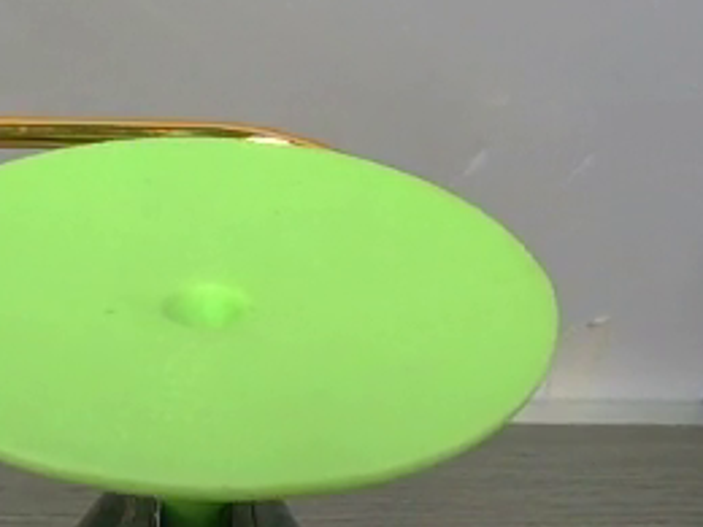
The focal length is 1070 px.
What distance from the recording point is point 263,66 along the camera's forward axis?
39.9 cm

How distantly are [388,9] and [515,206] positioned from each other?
0.102m

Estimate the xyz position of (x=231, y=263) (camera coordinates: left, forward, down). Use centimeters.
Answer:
(1.4, 12.0, 0.0)

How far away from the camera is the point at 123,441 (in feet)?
0.307

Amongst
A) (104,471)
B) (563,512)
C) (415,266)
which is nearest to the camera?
(104,471)

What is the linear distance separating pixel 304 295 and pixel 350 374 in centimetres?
1.4

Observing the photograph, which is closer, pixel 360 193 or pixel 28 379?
pixel 28 379

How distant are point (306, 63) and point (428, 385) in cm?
30.9

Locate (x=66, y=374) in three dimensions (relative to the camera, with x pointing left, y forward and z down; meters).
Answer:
(0.027, 0.099, 0.011)

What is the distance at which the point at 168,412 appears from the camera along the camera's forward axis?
9.8 centimetres

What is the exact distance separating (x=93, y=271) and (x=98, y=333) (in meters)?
0.012

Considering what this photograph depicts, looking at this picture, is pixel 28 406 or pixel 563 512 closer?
pixel 28 406

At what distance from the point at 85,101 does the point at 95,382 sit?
0.321 m

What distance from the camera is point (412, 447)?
0.096 m

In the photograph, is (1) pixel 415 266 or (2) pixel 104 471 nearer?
(2) pixel 104 471

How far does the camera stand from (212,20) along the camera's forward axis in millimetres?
387

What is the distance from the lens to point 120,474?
0.296 feet

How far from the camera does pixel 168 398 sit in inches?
3.92

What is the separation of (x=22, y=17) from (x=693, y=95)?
0.813ft

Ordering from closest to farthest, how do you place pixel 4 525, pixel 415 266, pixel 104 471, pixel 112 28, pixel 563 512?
pixel 104 471 < pixel 415 266 < pixel 112 28 < pixel 4 525 < pixel 563 512

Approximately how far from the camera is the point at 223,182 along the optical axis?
136 millimetres

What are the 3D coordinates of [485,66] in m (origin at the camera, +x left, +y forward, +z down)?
(-0.047, 0.406, -0.071)

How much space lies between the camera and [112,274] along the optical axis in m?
0.115
